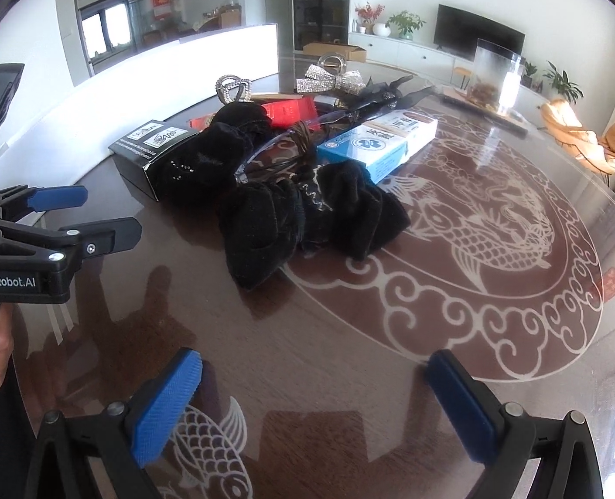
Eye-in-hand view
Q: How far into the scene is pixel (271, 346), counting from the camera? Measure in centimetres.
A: About 11.8 centimeters from the camera.
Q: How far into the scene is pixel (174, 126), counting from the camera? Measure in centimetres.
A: About 20.4 centimeters from the camera.
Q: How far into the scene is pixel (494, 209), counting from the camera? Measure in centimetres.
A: About 17.9 centimeters from the camera.
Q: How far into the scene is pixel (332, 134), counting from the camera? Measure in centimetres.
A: About 24.3 centimeters from the camera.
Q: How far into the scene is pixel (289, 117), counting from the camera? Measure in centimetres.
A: About 23.1 centimeters from the camera.
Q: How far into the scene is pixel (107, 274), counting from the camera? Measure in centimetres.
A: About 14.6 centimeters from the camera.
